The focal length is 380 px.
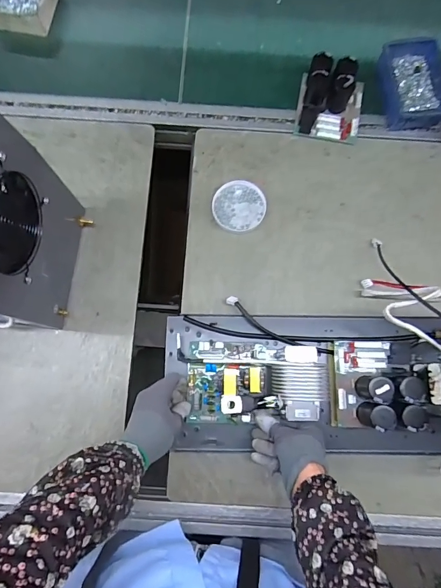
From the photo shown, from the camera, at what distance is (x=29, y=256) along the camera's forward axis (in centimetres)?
46.5

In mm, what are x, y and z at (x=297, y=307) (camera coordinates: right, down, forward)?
(125, 22, 620)

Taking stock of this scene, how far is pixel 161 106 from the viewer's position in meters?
0.679

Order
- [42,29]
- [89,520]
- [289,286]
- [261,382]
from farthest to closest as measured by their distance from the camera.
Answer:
[42,29] → [289,286] → [261,382] → [89,520]

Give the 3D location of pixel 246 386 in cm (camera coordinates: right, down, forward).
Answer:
(3.6, 13.0, 53.5)

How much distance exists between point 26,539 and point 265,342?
0.381 metres

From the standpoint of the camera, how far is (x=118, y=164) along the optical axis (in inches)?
25.62

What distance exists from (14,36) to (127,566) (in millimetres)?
856

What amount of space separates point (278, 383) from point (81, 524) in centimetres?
28.1

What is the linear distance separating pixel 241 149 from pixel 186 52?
0.715 ft

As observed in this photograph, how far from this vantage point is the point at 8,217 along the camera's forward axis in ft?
1.367

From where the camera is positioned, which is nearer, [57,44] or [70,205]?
[70,205]

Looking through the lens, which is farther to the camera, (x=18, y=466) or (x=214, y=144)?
(x=214, y=144)

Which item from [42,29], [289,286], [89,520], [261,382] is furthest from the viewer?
[42,29]

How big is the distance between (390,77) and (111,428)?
0.728 meters

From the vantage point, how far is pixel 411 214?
0.646 metres

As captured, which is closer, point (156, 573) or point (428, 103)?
point (156, 573)

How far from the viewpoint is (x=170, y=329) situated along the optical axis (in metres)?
0.591

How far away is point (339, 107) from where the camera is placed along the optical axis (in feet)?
2.163

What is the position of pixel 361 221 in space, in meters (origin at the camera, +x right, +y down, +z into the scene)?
(0.238, -0.122, 0.643)

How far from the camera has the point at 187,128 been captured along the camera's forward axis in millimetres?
696

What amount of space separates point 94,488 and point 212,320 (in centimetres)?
28.3

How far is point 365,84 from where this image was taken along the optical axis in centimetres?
70.7
